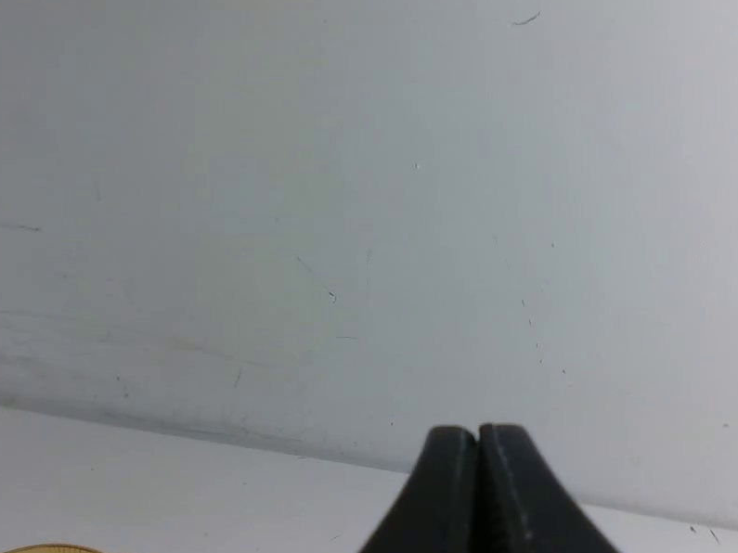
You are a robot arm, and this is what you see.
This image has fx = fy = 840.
The spot at [245, 30] appears at a camera distance of 0.777 metres.
From the look of it, the spot at [498, 373] is 0.803 metres from the camera.
Seen from the camera, the spot at [407, 83] lies at a depth of 0.740 metres.
The camera is separated from the spot at [262, 543] by 0.761 metres.
Taking depth into account, the spot at [205, 104] and the spot at [245, 30] are 0.084 metres apart.
Going straight from the spot at [498, 373] to the spot at [573, 309] covers 0.101 metres.
Along the camera's viewing axis, the spot at [496, 380] is 0.807 metres out.
